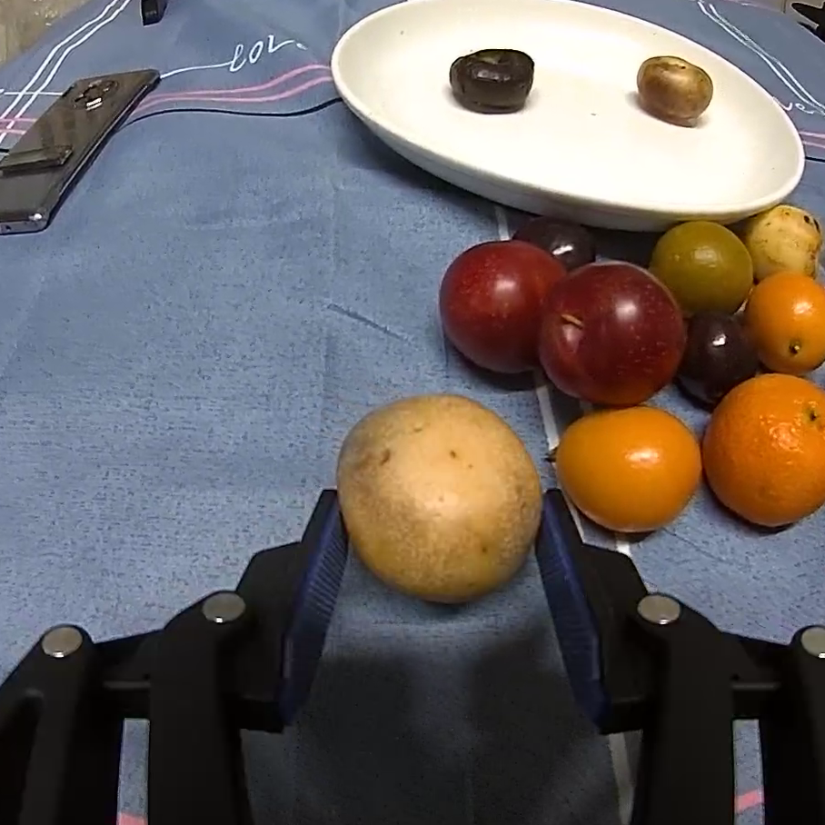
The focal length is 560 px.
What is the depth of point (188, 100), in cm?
28.0
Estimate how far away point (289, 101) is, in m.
0.28
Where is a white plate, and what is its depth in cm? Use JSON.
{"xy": [582, 154], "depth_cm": 25.2}
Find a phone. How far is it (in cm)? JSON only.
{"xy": [32, 179], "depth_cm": 22.7}
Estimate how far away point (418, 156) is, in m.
0.21
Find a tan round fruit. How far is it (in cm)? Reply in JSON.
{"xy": [436, 479], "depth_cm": 10.2}
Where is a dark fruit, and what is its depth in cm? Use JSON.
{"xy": [496, 285], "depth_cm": 15.4}
